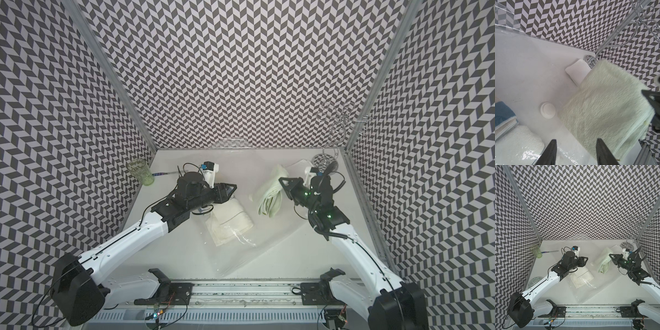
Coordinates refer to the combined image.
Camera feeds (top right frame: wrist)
<question>For a 3 centimetres opening, is the valve @ (x=548, y=109) narrow enough? Return a boolean.</question>
<answer>false</answer>
